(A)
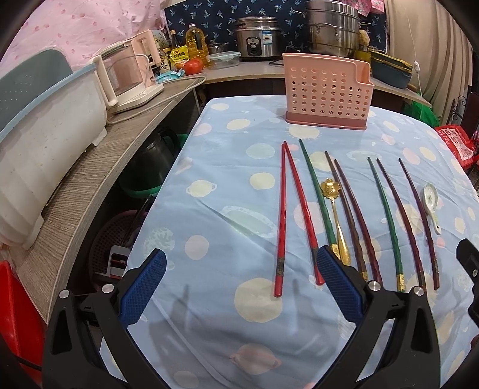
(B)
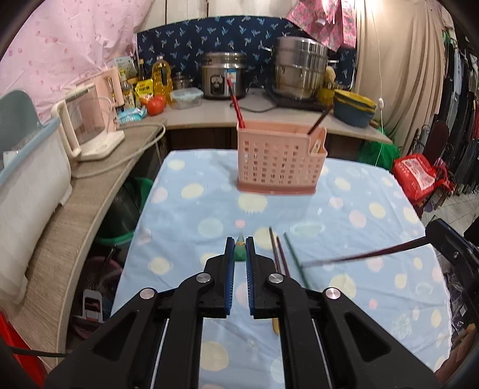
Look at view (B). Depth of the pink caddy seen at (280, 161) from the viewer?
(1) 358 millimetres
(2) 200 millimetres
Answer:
(1) 358 millimetres
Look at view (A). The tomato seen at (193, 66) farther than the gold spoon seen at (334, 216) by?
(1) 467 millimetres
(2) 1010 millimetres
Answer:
(1) 467 millimetres
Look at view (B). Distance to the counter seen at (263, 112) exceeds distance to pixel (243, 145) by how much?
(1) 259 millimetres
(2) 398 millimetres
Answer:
(2) 398 millimetres
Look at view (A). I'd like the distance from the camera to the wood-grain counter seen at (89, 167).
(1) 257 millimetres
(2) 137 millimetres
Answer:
(1) 257 millimetres
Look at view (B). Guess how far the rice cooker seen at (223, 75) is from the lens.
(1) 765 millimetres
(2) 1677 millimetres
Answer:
(1) 765 millimetres
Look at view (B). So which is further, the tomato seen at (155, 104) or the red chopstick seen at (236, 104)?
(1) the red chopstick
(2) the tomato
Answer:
(2) the tomato
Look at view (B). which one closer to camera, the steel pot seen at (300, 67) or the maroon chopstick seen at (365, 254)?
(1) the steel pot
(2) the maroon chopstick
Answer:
(2) the maroon chopstick
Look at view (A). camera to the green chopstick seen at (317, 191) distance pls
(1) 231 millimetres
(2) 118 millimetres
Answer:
(1) 231 millimetres
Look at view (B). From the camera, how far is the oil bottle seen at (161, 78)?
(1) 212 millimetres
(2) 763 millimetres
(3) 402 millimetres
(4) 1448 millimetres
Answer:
(2) 763 millimetres
